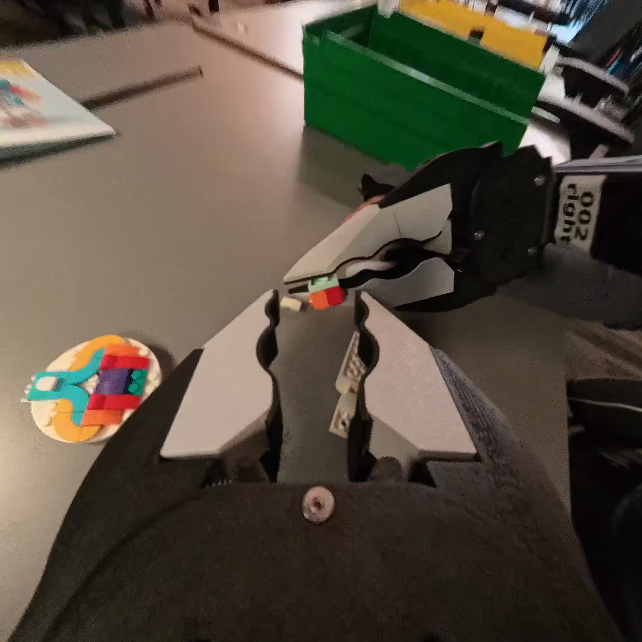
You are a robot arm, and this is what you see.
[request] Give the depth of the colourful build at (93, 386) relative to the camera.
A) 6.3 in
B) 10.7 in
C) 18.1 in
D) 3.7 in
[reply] A
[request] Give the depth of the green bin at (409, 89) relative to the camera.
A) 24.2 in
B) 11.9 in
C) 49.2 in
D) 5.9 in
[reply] B
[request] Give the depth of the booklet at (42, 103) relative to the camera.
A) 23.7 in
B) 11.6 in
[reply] B
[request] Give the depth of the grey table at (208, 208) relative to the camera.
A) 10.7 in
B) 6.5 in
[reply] A
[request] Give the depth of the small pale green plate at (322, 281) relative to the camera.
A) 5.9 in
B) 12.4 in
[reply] A
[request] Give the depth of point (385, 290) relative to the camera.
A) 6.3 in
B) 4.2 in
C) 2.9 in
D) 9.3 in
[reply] A
